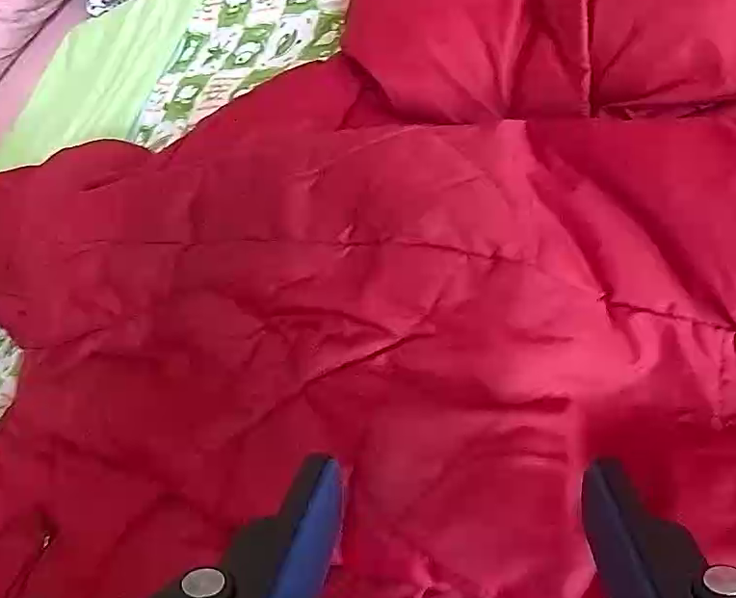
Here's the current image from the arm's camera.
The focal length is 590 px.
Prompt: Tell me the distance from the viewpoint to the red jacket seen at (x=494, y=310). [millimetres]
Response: The red jacket seen at (x=494, y=310) sits about 165 millimetres away.

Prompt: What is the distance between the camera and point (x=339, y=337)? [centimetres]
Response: It's about 18.1 centimetres away.

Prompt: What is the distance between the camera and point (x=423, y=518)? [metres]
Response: 0.144 metres or so.

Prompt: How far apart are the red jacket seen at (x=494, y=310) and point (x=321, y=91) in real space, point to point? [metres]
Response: Best guess: 0.194 metres.

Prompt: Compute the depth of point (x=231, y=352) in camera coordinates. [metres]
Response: Roughly 0.206 metres.

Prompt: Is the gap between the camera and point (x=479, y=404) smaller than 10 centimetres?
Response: No

